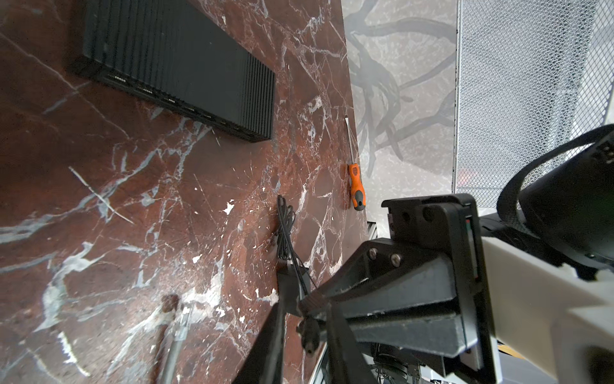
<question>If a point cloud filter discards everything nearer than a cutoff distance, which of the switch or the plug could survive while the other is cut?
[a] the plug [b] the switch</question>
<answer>b</answer>
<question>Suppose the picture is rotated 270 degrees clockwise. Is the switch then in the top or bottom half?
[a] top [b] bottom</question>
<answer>b</answer>
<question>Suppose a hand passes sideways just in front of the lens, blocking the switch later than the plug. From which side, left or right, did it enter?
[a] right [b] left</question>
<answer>a</answer>
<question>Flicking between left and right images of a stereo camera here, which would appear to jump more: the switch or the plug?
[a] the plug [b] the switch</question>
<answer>a</answer>
